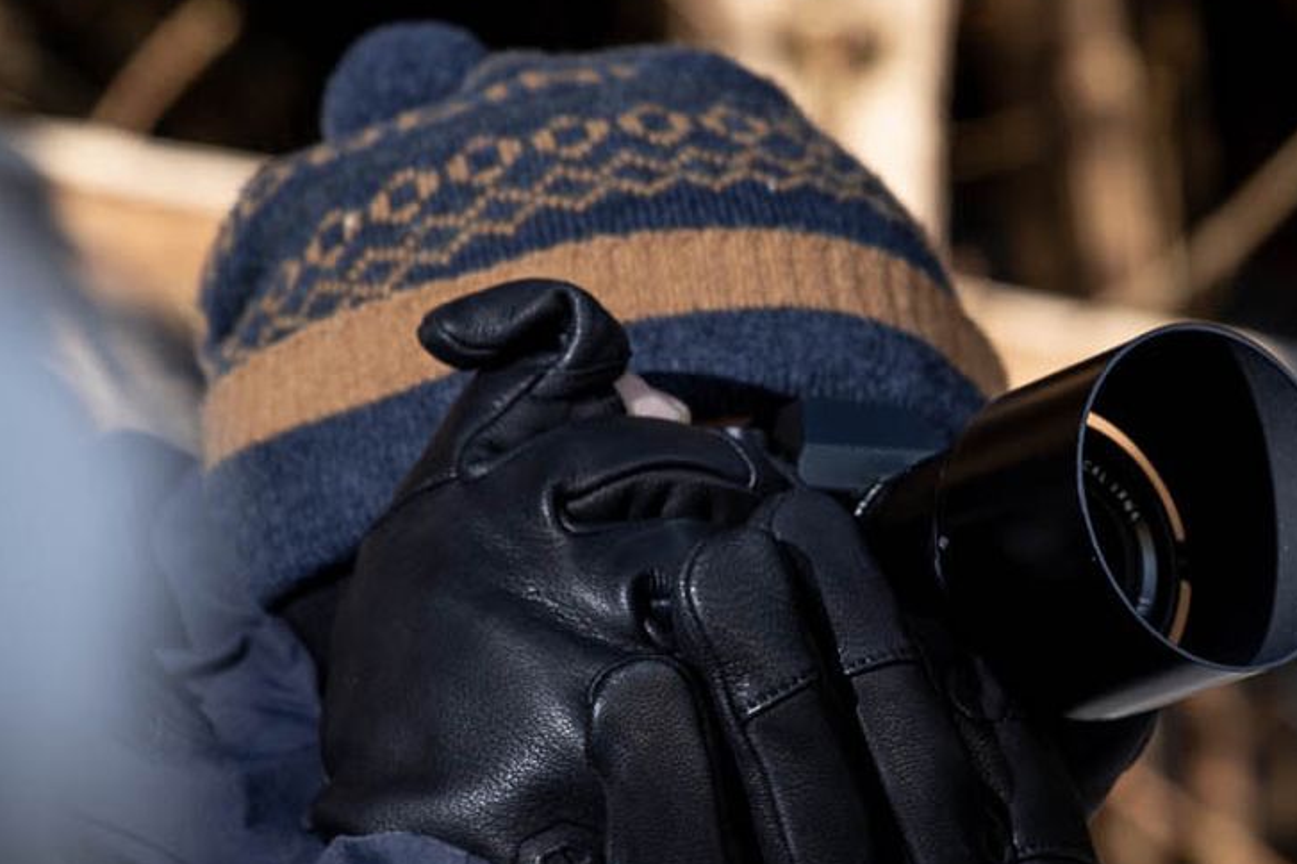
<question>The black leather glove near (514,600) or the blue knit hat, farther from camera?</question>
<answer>the blue knit hat</answer>
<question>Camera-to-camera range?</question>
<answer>100.2 centimeters</answer>
